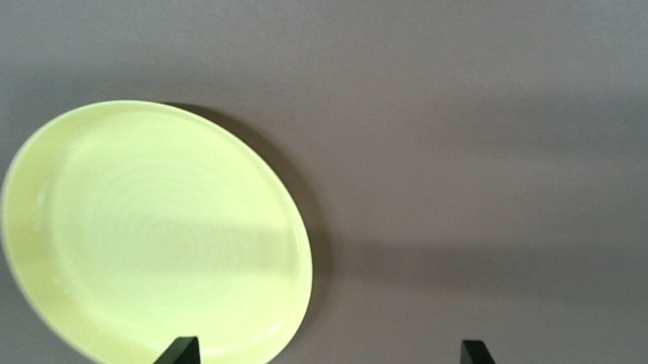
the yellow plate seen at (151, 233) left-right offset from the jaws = Left 4.7 inches
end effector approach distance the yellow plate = 4.4 inches
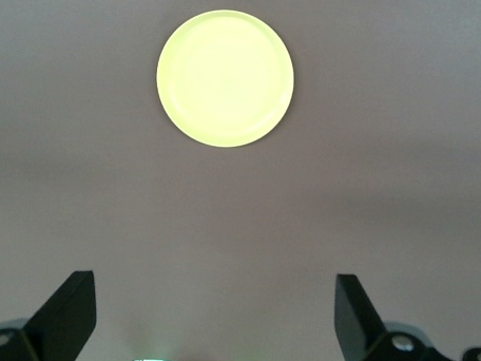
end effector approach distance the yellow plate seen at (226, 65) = 16.3 inches
